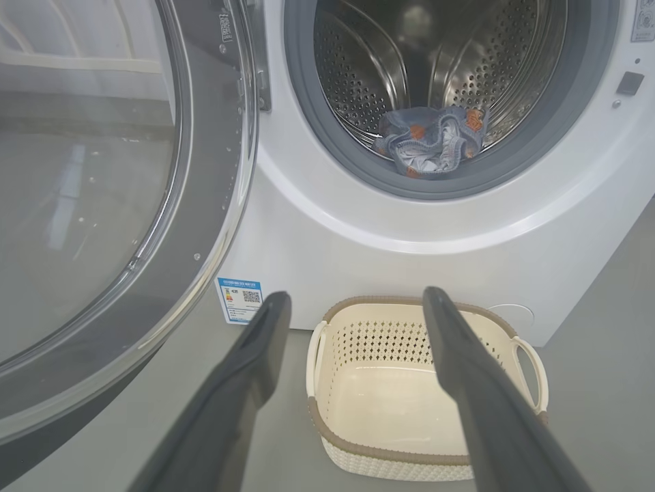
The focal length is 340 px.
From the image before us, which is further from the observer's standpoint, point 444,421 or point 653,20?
point 444,421

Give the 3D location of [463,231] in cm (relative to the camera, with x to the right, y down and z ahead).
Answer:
(18.2, -1.8, 42.7)

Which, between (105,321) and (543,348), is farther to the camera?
(543,348)

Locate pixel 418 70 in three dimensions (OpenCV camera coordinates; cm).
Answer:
(17.1, -33.0, 60.0)

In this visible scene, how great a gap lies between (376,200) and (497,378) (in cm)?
36.3

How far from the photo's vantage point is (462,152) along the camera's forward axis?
40.0cm

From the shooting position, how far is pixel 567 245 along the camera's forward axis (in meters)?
0.40

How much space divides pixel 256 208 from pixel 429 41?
449 millimetres

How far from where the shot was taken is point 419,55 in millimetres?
588

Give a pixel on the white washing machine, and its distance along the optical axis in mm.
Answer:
[353, 260], 456 mm

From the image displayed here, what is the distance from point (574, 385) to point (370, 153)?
0.49 metres

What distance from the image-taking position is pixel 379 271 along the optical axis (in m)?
0.47

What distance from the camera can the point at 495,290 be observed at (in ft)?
1.53

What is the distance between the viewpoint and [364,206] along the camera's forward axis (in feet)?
1.39

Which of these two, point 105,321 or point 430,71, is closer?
point 105,321

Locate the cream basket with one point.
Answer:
(332, 354)

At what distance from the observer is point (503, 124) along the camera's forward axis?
389 mm

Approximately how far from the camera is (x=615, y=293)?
0.65 metres

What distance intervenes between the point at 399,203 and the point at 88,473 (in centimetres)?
48.8
